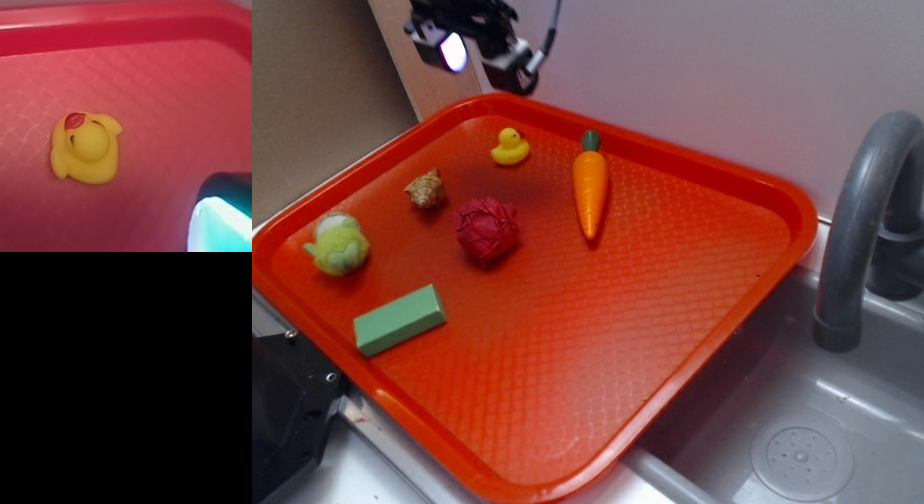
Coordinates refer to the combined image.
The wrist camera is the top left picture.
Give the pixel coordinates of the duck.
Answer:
(87, 147)

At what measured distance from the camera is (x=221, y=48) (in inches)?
8.36

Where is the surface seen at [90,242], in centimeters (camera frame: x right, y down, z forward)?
(-1.8, 6.0, 17.3)

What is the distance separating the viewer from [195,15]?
19.4 centimetres

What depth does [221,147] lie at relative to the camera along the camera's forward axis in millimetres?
205

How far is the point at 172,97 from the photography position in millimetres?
199

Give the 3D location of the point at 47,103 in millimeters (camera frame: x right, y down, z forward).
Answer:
(-42, -12, 173)

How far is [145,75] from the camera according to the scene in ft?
0.638

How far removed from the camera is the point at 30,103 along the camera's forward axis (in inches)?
6.68

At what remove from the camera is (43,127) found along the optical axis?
0.171 metres

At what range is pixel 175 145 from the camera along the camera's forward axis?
196mm
